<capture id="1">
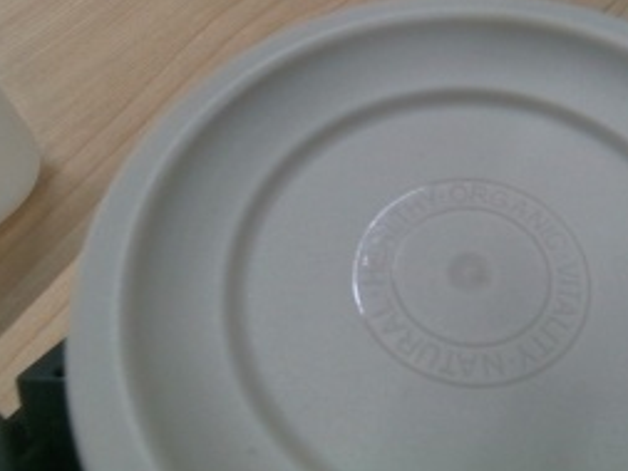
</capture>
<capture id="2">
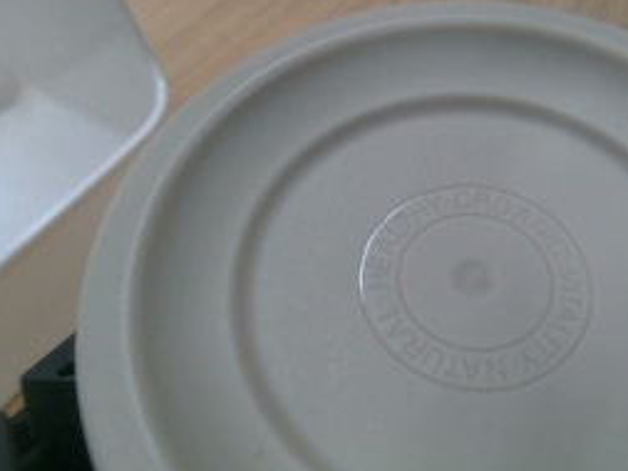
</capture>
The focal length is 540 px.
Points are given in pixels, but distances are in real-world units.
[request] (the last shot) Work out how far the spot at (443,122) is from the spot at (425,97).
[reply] 0.005 m.
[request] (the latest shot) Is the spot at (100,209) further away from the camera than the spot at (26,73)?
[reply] No.
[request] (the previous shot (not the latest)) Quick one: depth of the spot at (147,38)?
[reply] 0.223 m.
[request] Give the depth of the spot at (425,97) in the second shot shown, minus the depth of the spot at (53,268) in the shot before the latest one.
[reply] -0.083 m.
